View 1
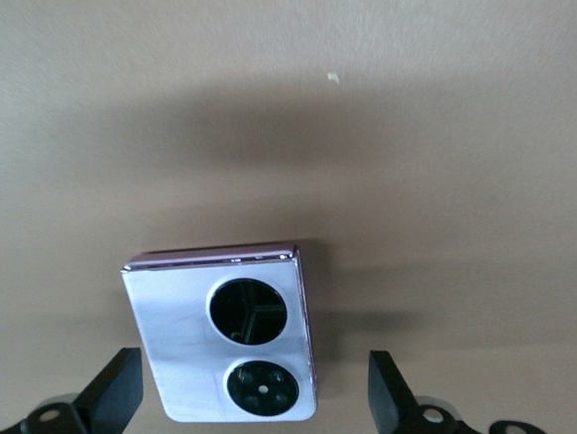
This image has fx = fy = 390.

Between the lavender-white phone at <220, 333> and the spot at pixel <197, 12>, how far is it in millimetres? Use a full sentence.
Between the spot at pixel <197, 12> and the lavender-white phone at <220, 333>, the distance is 120 mm.
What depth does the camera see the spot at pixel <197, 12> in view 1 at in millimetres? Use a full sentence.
Looking through the camera, the spot at pixel <197, 12> in view 1 is about 131 mm away.
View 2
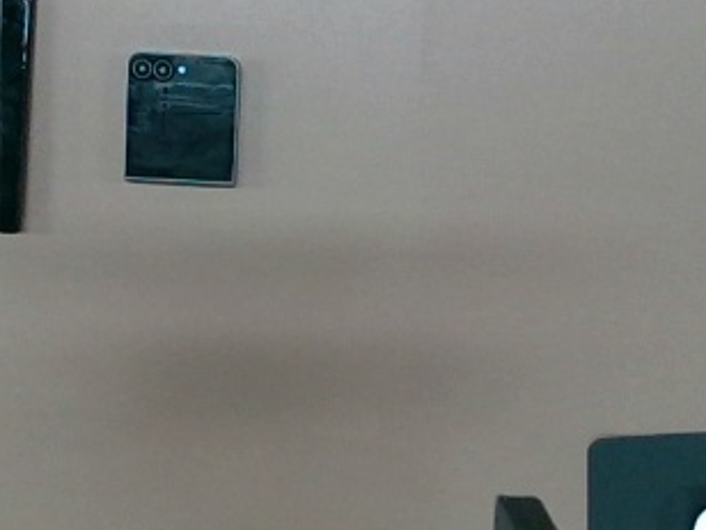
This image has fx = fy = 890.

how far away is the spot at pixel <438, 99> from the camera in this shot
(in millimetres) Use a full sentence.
The image puts the spot at pixel <438, 99> at a depth of 572 mm.
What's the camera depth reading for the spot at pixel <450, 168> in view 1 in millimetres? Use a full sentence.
The distance between the camera and the spot at pixel <450, 168> in view 1 comes out to 143 mm.
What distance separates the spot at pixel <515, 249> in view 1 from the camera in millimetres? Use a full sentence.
The spot at pixel <515, 249> in view 1 has a depth from the camera of 152 mm.
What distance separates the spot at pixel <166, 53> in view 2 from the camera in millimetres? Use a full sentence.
The range from the camera to the spot at pixel <166, 53> in view 2 is 557 mm.
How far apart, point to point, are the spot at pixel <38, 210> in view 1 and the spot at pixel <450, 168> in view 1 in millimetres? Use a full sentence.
A string stretched from the spot at pixel <38, 210> in view 1 to the spot at pixel <450, 168> in view 1 would measure 171 mm.
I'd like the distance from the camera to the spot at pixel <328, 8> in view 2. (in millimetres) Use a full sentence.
The z-distance from the camera to the spot at pixel <328, 8> in view 2 is 555 mm.
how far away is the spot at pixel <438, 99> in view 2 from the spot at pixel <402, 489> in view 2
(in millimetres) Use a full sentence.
The 3D distance between the spot at pixel <402, 489> in view 2 and the spot at pixel <438, 99> in view 2 comes to 269 mm.
